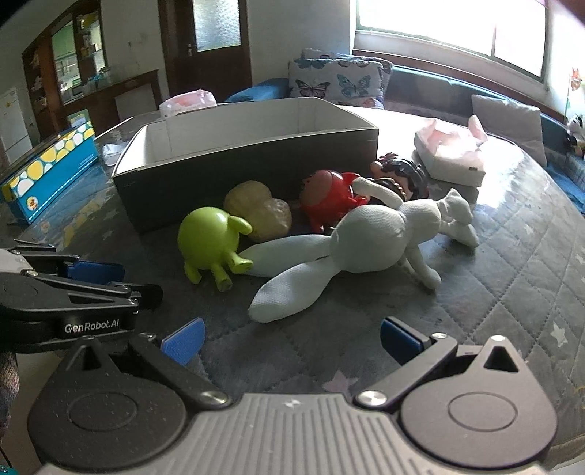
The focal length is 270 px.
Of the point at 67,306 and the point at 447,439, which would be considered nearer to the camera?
the point at 447,439

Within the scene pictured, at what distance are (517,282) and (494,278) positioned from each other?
29 mm

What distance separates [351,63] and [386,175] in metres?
1.569

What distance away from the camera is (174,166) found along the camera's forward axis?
21.6 cm

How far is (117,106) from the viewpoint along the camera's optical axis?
2147 mm

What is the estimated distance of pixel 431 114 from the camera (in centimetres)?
152.1

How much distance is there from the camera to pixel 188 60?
193.6 centimetres

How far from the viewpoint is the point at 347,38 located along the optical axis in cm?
146.3

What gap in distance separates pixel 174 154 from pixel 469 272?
1.371 feet

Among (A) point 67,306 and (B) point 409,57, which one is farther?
(B) point 409,57

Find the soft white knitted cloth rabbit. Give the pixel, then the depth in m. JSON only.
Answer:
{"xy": [369, 234], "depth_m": 0.177}

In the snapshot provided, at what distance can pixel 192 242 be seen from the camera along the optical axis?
18.8cm

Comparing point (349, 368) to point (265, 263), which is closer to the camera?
point (349, 368)

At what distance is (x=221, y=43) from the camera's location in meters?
1.898

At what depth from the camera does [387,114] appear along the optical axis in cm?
54.8

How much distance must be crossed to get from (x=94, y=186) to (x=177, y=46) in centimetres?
245.6

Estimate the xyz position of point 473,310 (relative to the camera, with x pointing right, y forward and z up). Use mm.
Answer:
(140, 174, -44)

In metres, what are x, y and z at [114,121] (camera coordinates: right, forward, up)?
(-1.952, 2.266, 1.448)
